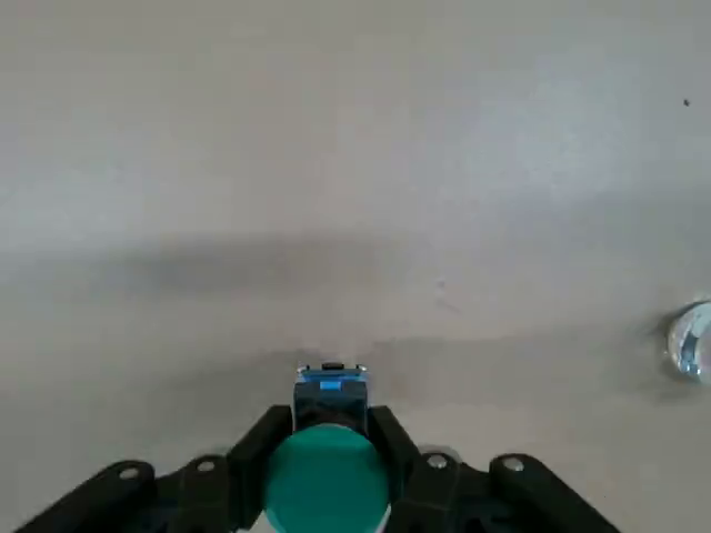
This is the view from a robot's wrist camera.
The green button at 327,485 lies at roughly 4.7 inches from the camera.
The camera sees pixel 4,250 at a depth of 9.1 inches.
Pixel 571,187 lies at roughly 8.9 inches from the camera.
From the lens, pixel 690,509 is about 9.8 inches away.
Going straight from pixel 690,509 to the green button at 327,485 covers 10.0 inches.
